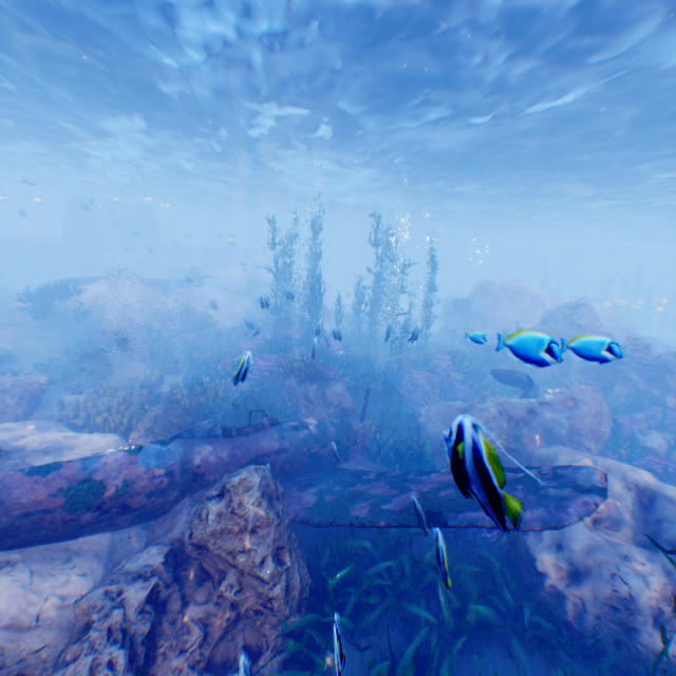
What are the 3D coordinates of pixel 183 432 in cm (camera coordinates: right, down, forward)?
(-304, 186, 664)

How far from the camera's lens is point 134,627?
13.1 feet

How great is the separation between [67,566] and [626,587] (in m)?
8.29

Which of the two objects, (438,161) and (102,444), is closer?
(102,444)

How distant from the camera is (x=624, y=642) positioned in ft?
16.3

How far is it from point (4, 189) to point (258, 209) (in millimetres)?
37775

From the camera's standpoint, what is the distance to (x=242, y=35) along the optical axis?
37.4 ft

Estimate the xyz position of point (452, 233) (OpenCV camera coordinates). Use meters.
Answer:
(20.21, -18.34, 59.59)

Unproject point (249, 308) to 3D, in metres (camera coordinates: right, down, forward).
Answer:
(-9.10, -3.00, 34.88)

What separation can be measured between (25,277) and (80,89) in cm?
2893

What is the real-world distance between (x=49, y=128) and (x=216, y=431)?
1070 inches

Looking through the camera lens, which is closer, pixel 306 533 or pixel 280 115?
pixel 306 533

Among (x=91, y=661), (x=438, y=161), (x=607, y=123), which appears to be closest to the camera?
(x=91, y=661)

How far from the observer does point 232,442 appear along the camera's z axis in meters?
7.10

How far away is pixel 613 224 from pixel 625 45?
1454 inches

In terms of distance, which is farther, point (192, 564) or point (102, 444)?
point (102, 444)

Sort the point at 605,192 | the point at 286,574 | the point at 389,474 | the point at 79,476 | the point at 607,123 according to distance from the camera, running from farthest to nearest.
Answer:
the point at 605,192 → the point at 607,123 → the point at 389,474 → the point at 79,476 → the point at 286,574

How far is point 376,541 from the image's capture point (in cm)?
675

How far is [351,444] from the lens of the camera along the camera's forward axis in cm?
970

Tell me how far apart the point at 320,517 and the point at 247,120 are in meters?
19.9

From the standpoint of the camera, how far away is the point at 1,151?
28.8 meters

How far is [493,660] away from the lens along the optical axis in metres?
4.83

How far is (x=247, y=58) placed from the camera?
1268 centimetres
